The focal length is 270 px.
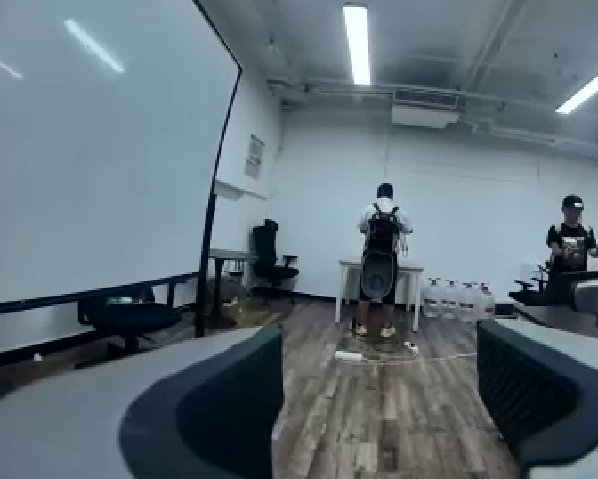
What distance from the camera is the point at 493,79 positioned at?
2.837m

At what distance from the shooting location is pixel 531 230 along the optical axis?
328.2 cm

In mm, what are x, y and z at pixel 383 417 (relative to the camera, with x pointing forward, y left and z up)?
(1487, -445, -1113)

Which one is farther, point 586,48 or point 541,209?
point 541,209

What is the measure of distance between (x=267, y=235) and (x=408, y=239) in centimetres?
215.1

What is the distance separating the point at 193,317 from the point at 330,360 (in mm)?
1548

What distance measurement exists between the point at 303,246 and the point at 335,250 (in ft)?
1.698

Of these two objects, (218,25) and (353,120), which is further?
(353,120)

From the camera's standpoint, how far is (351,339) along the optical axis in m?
2.770

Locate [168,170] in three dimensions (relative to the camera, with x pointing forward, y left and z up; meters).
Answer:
(0.872, 0.435, 0.211)

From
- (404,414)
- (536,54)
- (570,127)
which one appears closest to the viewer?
(404,414)

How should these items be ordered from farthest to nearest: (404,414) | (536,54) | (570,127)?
(570,127) > (536,54) > (404,414)

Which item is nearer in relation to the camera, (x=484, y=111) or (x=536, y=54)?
(x=536, y=54)

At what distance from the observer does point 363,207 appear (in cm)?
409.7

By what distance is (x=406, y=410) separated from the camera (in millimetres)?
1526

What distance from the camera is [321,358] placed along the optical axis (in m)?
2.301

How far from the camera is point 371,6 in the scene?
2147mm

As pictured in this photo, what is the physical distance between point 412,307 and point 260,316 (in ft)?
7.219

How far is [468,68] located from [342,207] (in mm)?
2835

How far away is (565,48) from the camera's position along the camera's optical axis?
5.701 feet

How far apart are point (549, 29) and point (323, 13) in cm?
274.3

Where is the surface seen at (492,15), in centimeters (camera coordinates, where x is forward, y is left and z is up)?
(173.5, -190.5, 240.1)

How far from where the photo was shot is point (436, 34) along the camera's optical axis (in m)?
2.294
